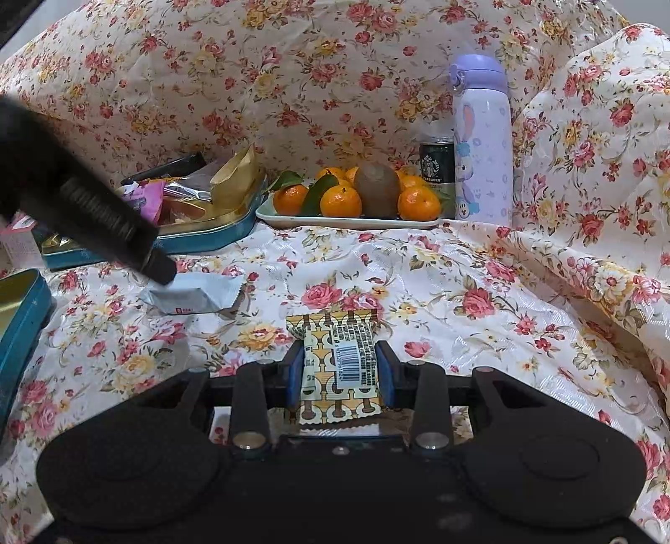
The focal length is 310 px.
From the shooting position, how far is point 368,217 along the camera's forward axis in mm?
312

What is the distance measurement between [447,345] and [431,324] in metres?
0.019

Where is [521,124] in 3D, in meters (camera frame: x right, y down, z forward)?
(0.201, -0.169, 0.281)

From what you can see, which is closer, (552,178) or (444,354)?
(444,354)

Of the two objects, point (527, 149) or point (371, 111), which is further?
point (371, 111)

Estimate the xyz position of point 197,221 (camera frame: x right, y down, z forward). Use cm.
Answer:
(-13.8, -5.1, 27.2)

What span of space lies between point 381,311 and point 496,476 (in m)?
0.160

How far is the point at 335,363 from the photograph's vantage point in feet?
0.426

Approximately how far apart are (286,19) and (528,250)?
1.139 feet

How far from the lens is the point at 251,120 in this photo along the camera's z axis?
361 mm

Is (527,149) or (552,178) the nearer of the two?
(552,178)

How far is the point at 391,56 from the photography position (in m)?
0.291

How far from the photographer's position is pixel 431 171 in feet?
1.100

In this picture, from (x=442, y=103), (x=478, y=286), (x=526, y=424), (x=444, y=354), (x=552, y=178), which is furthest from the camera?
(x=442, y=103)

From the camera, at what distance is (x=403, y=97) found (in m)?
0.326

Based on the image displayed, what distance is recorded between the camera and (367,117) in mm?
351

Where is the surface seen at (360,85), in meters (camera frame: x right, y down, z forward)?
(0.020, -0.224, 0.321)

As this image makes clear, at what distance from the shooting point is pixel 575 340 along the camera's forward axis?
157mm

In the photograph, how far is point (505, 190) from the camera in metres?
0.277

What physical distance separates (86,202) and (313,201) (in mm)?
247

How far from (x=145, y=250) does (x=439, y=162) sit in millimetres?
310

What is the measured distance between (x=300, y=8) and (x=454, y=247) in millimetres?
313

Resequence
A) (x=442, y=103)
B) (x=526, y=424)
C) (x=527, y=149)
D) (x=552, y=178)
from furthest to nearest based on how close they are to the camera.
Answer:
(x=442, y=103)
(x=527, y=149)
(x=552, y=178)
(x=526, y=424)
